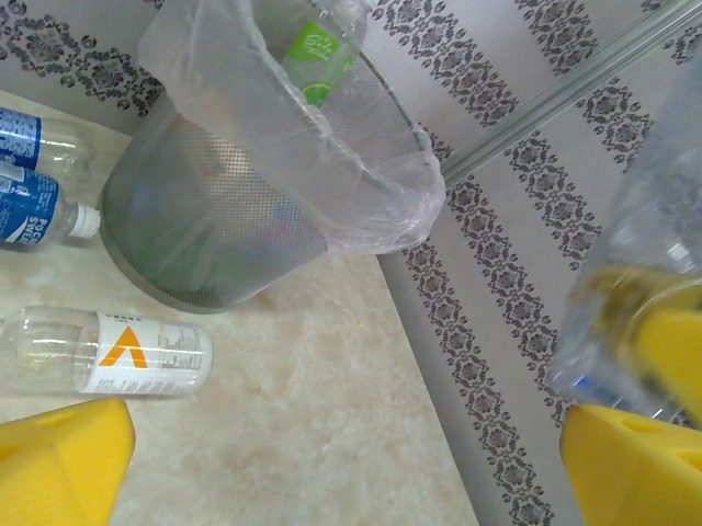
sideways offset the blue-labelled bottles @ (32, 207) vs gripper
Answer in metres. That's 0.258m to the left.
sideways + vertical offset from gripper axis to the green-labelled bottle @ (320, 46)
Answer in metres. Shift 0.027m to the left and 0.081m up.
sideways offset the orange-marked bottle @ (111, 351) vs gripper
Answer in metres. That's 0.184m to the left.
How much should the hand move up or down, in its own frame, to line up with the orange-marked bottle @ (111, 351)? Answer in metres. Move the gripper 0.135m down.
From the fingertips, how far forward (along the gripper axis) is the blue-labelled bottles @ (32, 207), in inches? 10.4in along the approach axis.
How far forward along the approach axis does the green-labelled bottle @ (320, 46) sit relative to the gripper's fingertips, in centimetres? Around 41.1cm to go.
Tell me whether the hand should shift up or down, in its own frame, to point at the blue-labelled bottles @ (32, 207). Shift down.
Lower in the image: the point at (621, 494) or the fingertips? The point at (621, 494) is lower in the image.
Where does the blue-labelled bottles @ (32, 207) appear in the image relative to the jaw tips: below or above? The blue-labelled bottles @ (32, 207) appears above the jaw tips in the image.
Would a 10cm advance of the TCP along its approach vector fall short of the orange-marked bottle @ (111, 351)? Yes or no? Yes.
